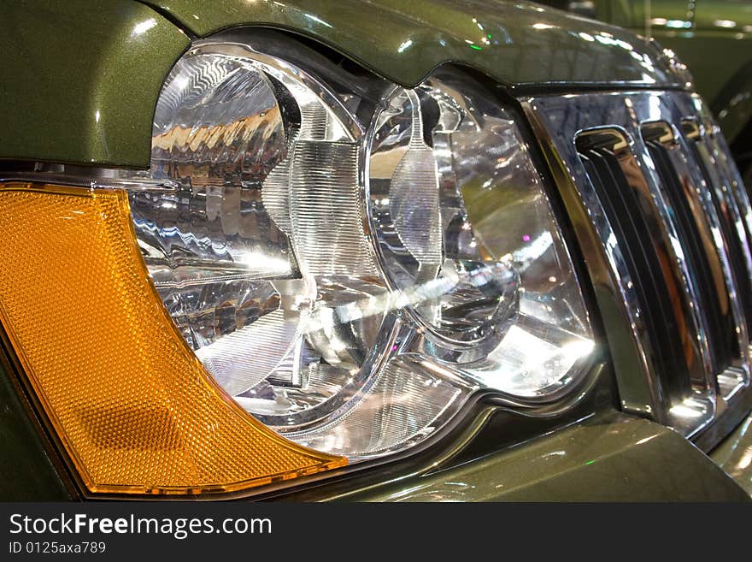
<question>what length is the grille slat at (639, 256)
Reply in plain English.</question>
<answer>In real life, the grille slat at (639, 256) is about 18.1 centimetres long.</answer>
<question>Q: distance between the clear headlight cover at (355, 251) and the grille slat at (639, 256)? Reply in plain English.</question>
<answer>The clear headlight cover at (355, 251) and the grille slat at (639, 256) are 22.9 centimetres apart.</answer>
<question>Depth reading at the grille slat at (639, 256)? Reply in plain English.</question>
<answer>The grille slat at (639, 256) appears at a camera distance of 88.8 centimetres.</answer>
